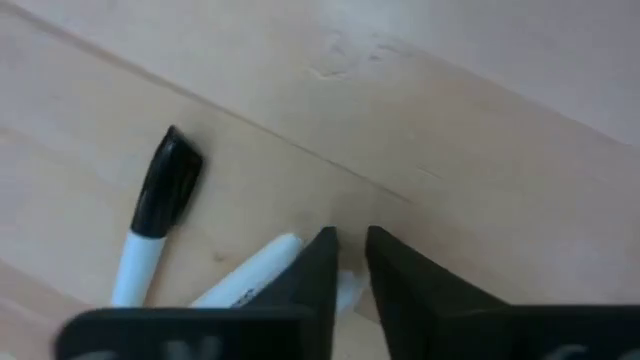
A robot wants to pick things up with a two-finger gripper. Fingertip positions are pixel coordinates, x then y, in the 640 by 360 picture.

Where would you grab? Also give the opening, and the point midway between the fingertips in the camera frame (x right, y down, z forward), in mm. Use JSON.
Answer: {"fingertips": [[113, 197], [205, 240]], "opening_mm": 35, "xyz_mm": [-54, 12, 109]}

